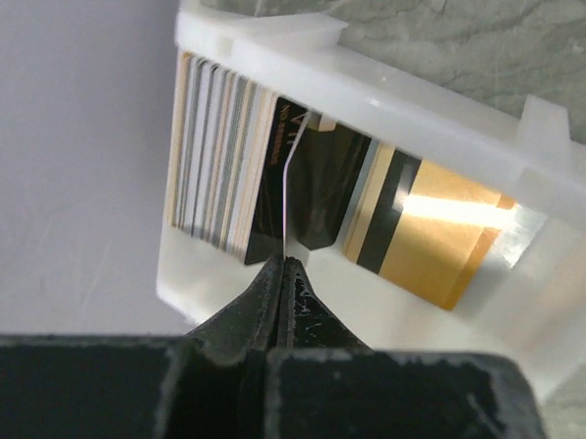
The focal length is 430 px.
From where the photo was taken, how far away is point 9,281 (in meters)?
0.186

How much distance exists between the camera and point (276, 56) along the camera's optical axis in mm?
116

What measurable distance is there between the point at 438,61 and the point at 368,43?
0.030 m

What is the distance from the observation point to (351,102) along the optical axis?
0.362 ft

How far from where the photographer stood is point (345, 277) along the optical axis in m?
0.221

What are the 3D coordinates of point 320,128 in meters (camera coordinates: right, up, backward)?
(0.011, 0.035, -0.164)

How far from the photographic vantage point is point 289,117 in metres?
0.151

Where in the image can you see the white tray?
[439,111]

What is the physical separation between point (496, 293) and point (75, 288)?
0.205 meters

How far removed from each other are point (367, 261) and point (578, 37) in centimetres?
12.7

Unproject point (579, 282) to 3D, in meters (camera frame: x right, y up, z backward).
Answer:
(0.073, -0.016, -0.105)

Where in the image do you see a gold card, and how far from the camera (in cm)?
(439, 229), 18.9 cm

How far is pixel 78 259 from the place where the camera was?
215mm

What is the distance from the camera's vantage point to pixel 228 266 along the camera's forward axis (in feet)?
0.613

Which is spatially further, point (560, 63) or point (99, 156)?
point (99, 156)

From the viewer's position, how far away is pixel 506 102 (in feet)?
0.529

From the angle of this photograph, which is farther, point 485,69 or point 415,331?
point 415,331

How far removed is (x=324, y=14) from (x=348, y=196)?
0.082 m
